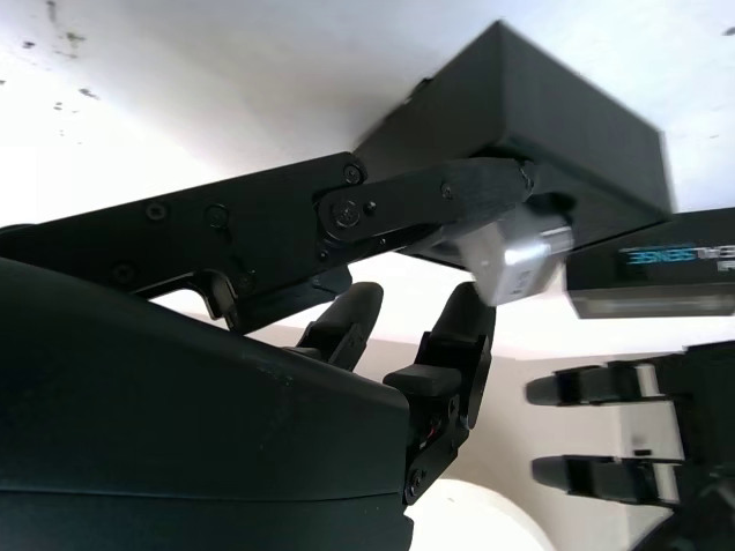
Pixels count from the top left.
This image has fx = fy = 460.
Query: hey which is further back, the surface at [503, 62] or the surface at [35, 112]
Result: The surface at [35, 112] is farther.
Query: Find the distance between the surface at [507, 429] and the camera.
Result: The camera is 1.064 metres from the surface at [507, 429].
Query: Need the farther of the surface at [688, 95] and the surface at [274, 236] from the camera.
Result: The surface at [688, 95] is more distant.
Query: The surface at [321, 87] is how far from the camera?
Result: Close to 0.160 metres.
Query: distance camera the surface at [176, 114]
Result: Somewhere near 0.183 metres.
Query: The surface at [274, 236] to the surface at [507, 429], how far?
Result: roughly 1.107 metres
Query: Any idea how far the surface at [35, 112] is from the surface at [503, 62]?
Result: ~0.186 metres
